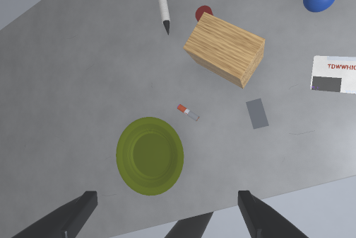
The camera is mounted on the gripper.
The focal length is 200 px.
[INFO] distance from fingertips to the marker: 36.2 centimeters
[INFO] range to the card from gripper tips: 31.7 centimeters
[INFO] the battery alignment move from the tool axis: right 1.5 centimeters and up 0.6 centimeters
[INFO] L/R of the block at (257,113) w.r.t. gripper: right
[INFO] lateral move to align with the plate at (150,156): left 5.7 centimeters
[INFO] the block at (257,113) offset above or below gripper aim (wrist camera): up 1.2 centimeters
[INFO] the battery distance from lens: 35.3 centimeters
